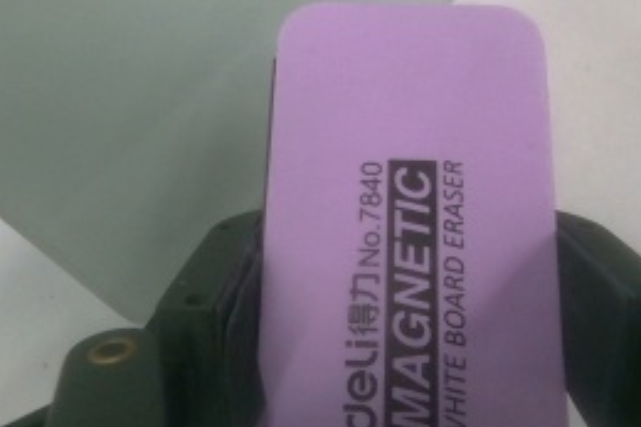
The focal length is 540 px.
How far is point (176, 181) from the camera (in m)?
0.137
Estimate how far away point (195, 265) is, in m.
0.079
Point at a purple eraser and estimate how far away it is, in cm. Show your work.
Pixel: (412, 423)
Edge pixels: (265, 259), (555, 259)
Size in pixels = 555 - 265 = 290 px
Real size ≈ 4.4 cm
Distance from the camera = focal length * real size / size in pixels = 540 * 4.4 / 290 = 8.2 cm
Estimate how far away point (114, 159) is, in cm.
12.0
